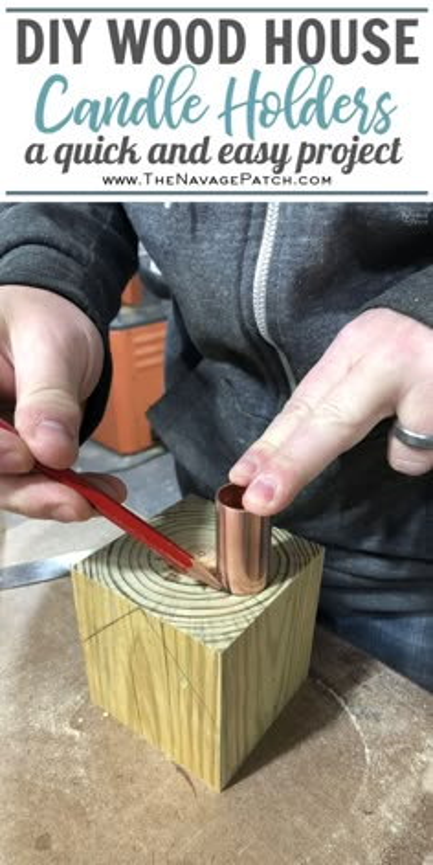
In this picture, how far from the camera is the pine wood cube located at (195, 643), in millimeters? The depth is 420 mm.
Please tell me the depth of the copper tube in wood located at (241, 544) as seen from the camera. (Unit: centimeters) Its depth is about 43.9 cm.
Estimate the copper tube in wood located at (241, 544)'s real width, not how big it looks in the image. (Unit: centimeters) 2.2 cm
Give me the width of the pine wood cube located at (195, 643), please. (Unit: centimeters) 10.5 cm, roughly.
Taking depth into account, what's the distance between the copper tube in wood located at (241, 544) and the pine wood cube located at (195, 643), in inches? approx 1.8 in
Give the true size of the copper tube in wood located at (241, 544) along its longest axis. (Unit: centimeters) I'd say 4.8 cm.
